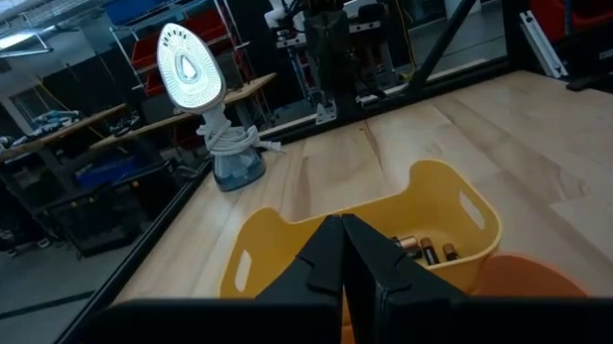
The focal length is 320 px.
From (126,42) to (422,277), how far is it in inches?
172.55

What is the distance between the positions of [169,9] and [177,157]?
63.54 inches

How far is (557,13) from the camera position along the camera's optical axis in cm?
145.5

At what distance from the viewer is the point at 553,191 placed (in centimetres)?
31.8

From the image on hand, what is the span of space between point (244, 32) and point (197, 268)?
3471 mm

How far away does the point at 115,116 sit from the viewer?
11.862 feet

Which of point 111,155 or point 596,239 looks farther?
point 111,155

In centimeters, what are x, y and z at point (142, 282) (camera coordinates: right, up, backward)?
(-22.7, -15.3, -44.1)

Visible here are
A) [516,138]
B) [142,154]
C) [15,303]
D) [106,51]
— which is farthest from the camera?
[106,51]

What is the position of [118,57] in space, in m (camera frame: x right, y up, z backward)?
(-2.214, 1.354, -3.765)

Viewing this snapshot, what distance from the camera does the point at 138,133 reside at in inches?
115.14

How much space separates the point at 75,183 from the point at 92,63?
1.643m

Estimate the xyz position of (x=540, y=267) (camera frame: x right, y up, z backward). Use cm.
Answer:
(12.1, -4.9, -16.4)

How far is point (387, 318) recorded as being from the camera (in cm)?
6.0

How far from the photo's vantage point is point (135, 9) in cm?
343.1

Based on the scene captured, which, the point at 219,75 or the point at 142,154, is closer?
the point at 219,75

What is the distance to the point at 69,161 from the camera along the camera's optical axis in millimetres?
3215

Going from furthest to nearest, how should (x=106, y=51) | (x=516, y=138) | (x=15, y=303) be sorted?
1. (x=106, y=51)
2. (x=15, y=303)
3. (x=516, y=138)

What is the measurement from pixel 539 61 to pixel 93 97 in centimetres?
461.0

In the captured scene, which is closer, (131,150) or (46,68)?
(131,150)

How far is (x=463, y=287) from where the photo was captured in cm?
19.0

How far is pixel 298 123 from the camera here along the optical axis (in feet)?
2.740

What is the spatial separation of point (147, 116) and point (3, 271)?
2126 millimetres
